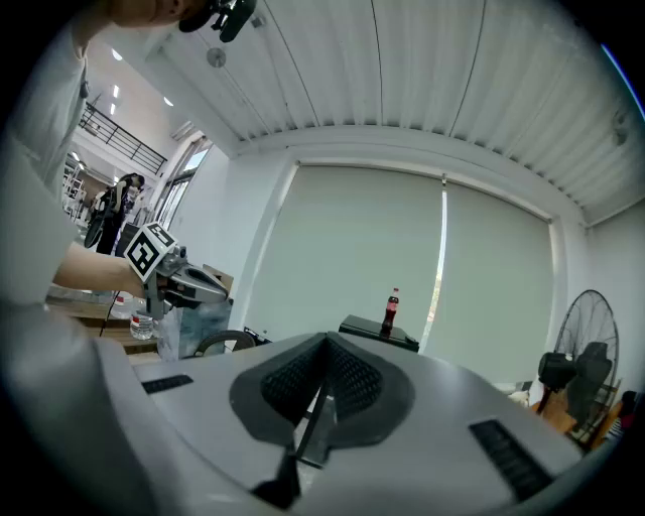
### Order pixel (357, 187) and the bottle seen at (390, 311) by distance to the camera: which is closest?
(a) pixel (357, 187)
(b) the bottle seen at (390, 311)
b

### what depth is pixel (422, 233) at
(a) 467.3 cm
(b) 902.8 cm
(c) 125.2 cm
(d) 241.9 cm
c

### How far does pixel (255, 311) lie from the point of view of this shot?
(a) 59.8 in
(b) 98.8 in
a

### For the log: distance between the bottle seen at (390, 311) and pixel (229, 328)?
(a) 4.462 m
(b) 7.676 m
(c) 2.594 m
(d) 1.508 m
d

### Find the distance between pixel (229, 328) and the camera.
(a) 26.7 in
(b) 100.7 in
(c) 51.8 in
c

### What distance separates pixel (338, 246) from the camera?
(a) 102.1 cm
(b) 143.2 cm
b

